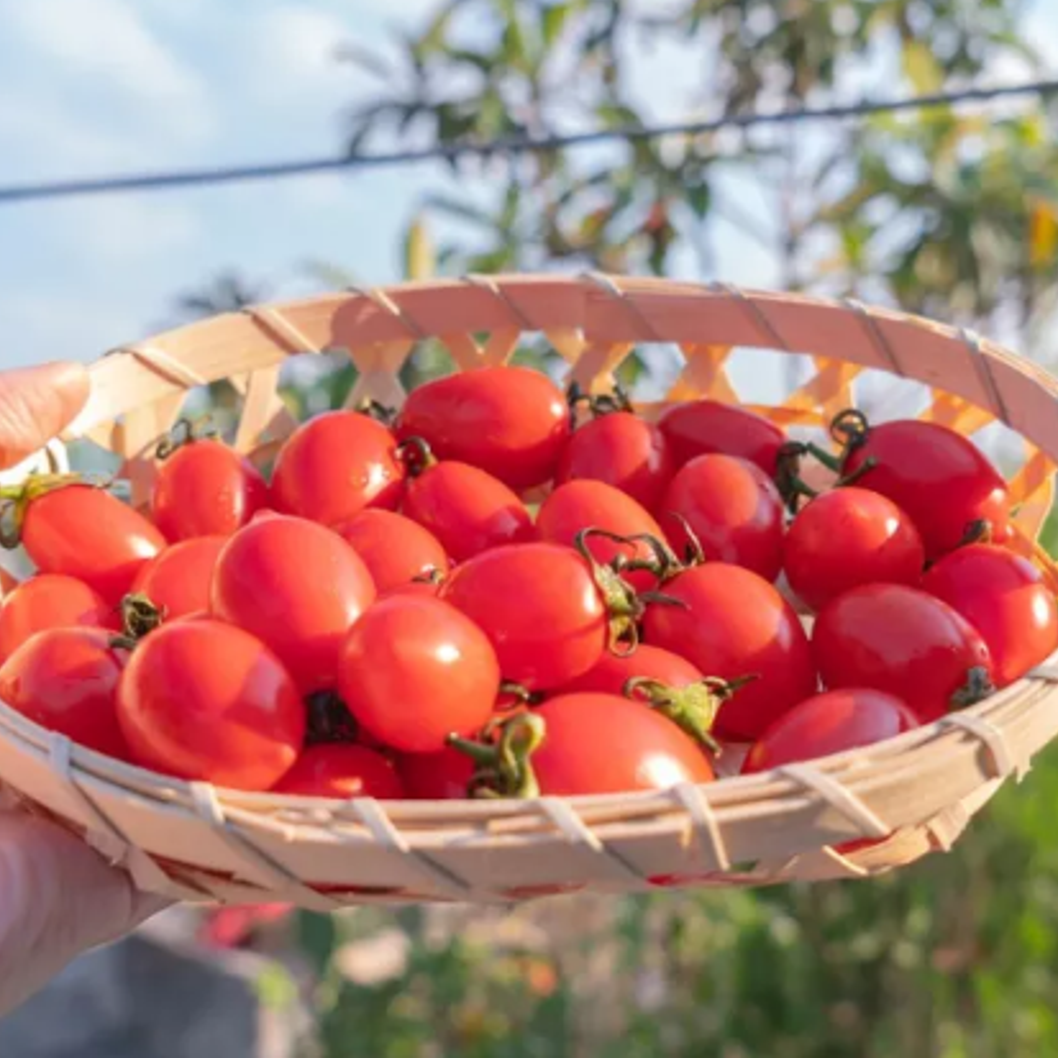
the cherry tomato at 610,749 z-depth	35cm
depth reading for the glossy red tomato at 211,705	34cm
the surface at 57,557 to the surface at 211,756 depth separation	9cm
